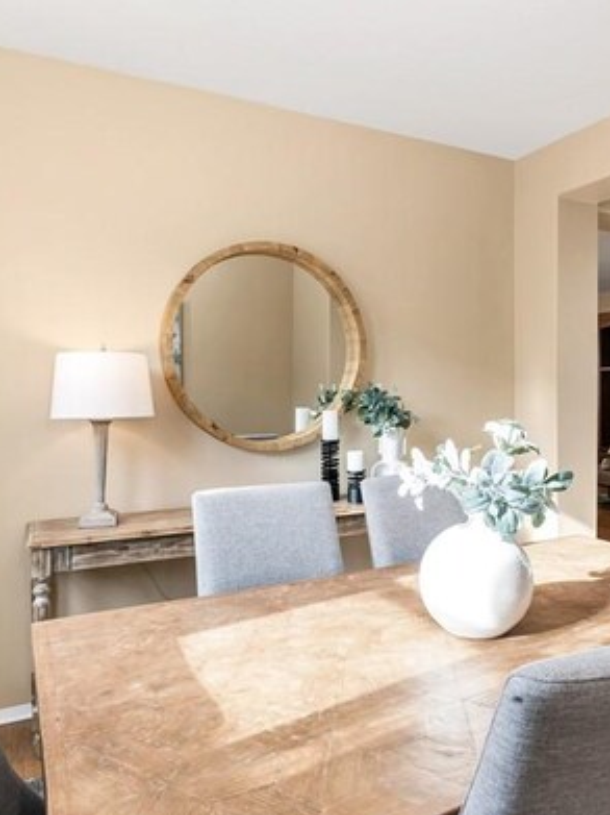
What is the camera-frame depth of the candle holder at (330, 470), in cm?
308.4
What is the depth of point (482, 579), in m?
1.477
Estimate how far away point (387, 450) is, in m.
3.082
